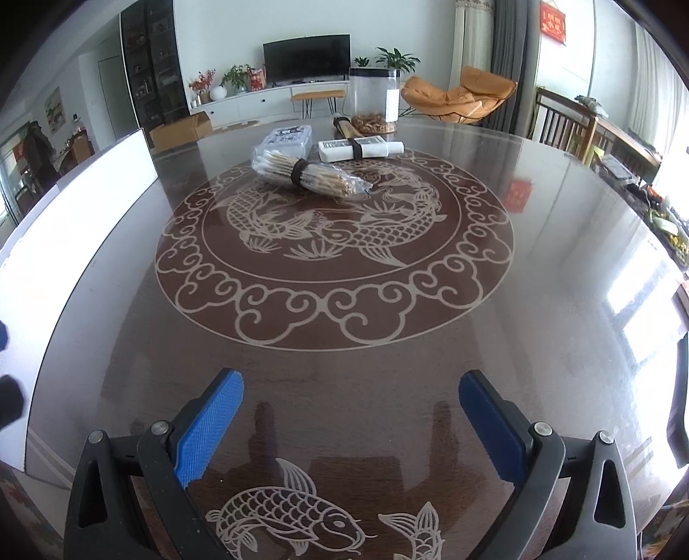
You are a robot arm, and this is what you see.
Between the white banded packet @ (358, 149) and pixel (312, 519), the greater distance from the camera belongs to the white banded packet @ (358, 149).
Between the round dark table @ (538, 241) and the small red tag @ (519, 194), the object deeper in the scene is the small red tag.
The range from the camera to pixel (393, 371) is 13.6 centimetres.
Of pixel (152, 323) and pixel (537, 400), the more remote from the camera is pixel (152, 323).
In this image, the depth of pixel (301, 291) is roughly 17.2 centimetres.
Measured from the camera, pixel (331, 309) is 16.3 centimetres away.
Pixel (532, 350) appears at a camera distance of 13.7 centimetres.
